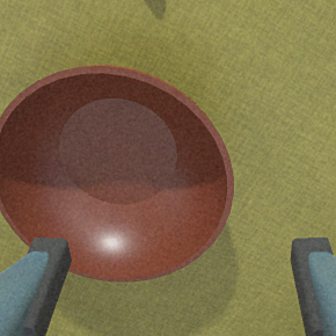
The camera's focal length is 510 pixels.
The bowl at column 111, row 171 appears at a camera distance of 25.7 cm.
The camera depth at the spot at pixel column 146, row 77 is 19.7 cm.
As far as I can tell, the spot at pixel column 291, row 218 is 26.9 cm from the camera.
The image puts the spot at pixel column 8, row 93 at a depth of 24.4 cm.
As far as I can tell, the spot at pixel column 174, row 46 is 22.6 cm from the camera.
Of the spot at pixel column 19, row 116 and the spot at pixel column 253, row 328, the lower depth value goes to the spot at pixel column 19, row 116.
